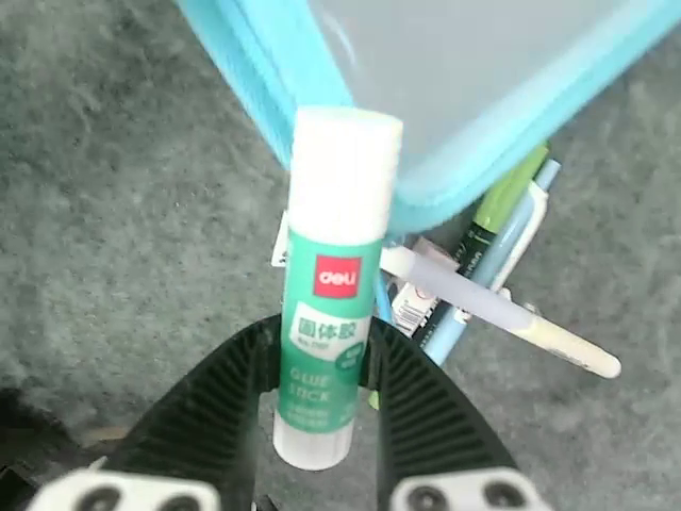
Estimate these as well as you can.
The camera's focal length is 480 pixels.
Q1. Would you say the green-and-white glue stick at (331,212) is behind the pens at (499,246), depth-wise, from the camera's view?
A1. No.

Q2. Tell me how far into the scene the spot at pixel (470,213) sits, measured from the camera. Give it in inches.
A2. Its depth is about 8.1 in.

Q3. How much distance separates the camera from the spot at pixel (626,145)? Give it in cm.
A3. 19.8 cm.

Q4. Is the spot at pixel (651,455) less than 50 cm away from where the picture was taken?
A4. Yes.

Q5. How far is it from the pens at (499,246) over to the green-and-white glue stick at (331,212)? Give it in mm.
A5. My estimate is 122 mm.

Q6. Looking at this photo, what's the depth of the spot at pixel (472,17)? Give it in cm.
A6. Estimated at 17.9 cm.

